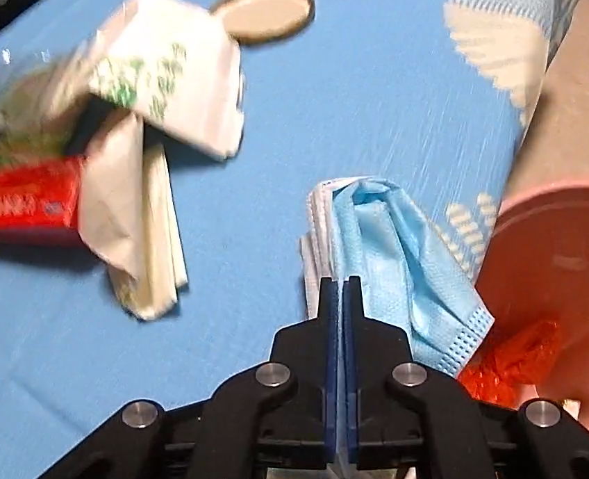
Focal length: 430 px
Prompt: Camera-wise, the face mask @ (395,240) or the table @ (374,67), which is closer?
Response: the face mask

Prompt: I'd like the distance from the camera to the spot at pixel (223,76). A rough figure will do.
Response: Its depth is about 22 cm.

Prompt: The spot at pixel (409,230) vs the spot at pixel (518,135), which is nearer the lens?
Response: The spot at pixel (409,230) is in front.

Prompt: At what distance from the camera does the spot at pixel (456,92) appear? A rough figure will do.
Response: 22 cm from the camera.

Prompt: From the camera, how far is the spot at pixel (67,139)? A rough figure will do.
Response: Its depth is about 23 cm.

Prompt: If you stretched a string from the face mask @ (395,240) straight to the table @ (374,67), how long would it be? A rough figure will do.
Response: Close to 15 cm.

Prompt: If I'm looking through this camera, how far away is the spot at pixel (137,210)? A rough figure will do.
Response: It's about 16 cm away.

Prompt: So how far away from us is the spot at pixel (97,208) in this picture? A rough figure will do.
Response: Depth: 16 cm.

